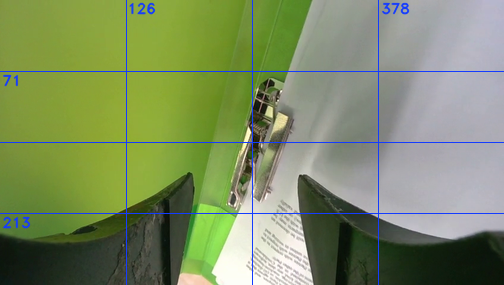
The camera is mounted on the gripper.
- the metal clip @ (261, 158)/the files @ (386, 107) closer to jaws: metal clip
